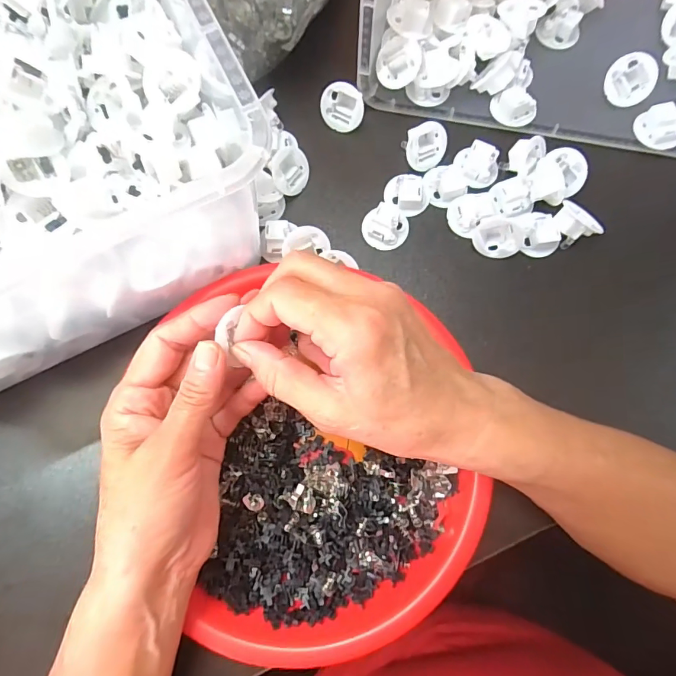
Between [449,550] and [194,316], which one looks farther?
[449,550]

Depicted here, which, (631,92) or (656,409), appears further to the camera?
(656,409)

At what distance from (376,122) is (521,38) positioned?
116 mm

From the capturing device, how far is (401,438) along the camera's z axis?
0.20 m

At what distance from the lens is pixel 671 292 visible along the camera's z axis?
14.10 inches

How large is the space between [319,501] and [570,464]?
0.461ft

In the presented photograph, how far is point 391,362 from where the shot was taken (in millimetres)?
187

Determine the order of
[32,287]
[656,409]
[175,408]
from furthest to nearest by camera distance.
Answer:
1. [656,409]
2. [32,287]
3. [175,408]

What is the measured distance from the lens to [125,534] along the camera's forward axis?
19.0cm

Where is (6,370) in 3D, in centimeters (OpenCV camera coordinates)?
(-20.5, 2.0, 26.9)

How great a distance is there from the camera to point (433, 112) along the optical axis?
331mm

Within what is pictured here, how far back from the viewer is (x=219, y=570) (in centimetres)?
26.0

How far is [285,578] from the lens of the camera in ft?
0.86

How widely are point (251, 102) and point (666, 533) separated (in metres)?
0.29

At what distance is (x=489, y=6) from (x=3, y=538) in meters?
0.50

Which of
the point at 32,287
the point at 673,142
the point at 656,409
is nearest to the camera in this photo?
the point at 32,287

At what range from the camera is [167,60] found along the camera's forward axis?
0.812ft

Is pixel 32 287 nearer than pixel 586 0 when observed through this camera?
Yes

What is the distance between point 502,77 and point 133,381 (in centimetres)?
31.9

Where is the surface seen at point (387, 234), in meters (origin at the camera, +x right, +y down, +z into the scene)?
(0.035, -0.073, 0.305)

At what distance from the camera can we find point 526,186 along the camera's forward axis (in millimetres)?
304

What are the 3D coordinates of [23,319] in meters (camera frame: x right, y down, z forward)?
(-0.175, -0.010, 0.243)

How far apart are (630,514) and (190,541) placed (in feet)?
0.72
